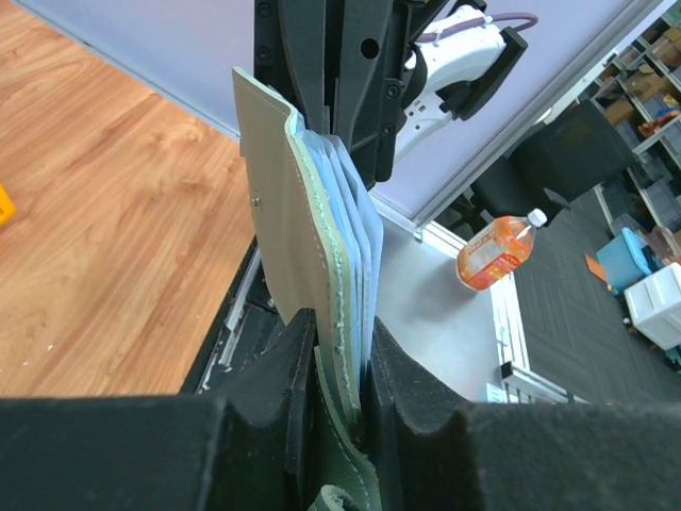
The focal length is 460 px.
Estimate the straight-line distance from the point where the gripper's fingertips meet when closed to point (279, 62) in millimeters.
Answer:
125

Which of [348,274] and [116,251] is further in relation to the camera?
[116,251]

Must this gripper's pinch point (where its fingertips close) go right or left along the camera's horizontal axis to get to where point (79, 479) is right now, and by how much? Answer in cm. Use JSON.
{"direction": "left", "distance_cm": 1.9}

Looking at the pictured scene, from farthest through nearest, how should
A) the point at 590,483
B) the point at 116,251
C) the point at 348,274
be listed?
the point at 116,251 > the point at 348,274 > the point at 590,483

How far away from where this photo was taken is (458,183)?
0.90 metres

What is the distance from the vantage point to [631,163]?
2.21 metres

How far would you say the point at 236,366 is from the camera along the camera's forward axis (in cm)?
56.9

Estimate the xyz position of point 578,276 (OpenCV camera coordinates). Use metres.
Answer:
(1.854, 0.162, 3.537)

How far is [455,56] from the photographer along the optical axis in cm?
41.9

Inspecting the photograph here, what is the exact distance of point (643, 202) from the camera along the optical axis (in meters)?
4.57

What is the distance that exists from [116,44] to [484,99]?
68.3 cm

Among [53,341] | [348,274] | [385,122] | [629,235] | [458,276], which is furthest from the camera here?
[629,235]

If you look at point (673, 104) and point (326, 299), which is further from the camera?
point (673, 104)

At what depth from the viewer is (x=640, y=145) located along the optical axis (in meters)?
4.86

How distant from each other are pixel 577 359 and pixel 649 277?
1300mm

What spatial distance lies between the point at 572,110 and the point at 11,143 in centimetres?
269.4

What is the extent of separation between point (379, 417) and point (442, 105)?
0.53 meters

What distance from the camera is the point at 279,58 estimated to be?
207 millimetres

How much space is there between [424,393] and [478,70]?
482mm

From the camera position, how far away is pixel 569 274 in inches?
136.60

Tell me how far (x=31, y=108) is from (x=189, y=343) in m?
0.40

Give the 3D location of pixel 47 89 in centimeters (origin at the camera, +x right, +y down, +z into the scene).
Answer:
(-42.3, -23.8, 66.3)

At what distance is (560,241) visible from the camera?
3755 mm

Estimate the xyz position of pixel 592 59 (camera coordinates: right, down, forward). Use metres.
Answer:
(0.395, -0.308, 0.713)

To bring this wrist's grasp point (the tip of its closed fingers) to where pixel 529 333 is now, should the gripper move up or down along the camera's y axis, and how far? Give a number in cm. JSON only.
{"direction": "down", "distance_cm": 43.5}

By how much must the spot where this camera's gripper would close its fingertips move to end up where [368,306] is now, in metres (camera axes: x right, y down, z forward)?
(0.006, -0.007, -0.034)
